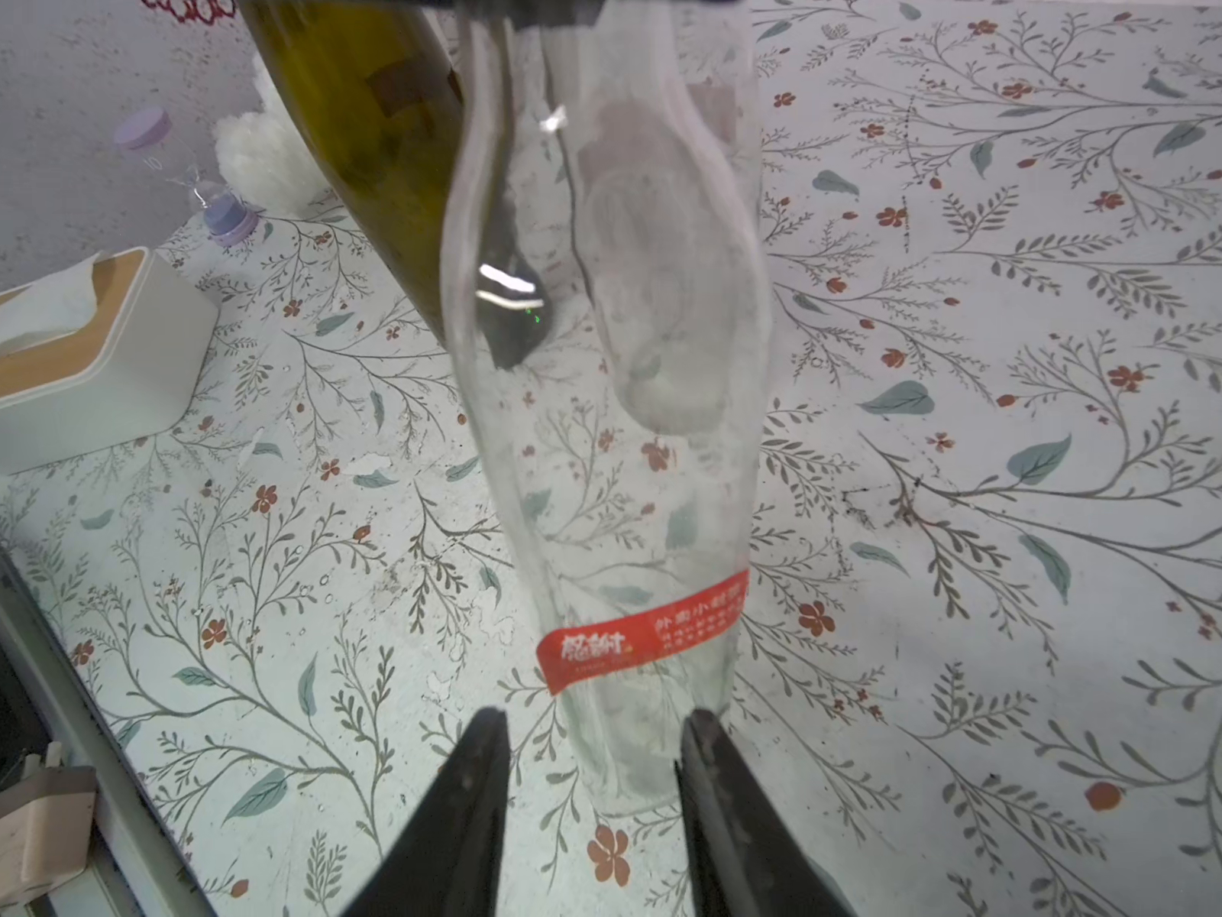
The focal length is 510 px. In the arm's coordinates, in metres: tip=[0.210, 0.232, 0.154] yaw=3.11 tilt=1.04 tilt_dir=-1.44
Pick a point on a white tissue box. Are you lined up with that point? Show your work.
White tissue box: at (92, 390)
Spot straight below the gripper: (684, 770)
Offset right in the image ≈ -0.375 m
Offset up in the image ≈ 0.203 m
Image right, in the arm's axes = (cos(yaw), sin(yaw)) = (cos(3.11), sin(3.11)) = (-1.000, 0.032)
Image up, in the arm's axes = (-sin(yaw), cos(yaw)) = (-0.032, -1.000)
Move = offset right × image right + offset up × image up = -0.375 × (-1.000, 0.032) + 0.203 × (-0.032, -1.000) = (0.369, -0.215) m
Goal = tip + move = (0.210, 0.232) + (0.369, -0.215) = (0.579, 0.017) m
Length of the move = √(0.369² + (-0.215)²) = 0.427 m
Lined up (within 0.02 m)? 0.427 ≥ 0.02, so no
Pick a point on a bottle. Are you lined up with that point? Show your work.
Bottle: at (363, 74)
Spot straight below the gripper: (684, 770)
Offset right in the image ≈ -0.092 m
Offset up in the image ≈ 0.220 m
Image right, in the arm's axes = (cos(yaw), sin(yaw)) = (cos(3.11), sin(3.11)) = (-1.000, 0.032)
Image up, in the arm's axes = (-sin(yaw), cos(yaw)) = (-0.032, -1.000)
Move = offset right × image right + offset up × image up = -0.092 × (-1.000, 0.032) + 0.220 × (-0.032, -1.000) = (0.085, -0.223) m
Goal = tip + move = (0.210, 0.232) + (0.085, -0.223) = (0.295, 0.009) m
Length of the move = √(0.085² + (-0.223)²) = 0.239 m
Lined up (within 0.02 m)? 0.239 ≥ 0.02, so no
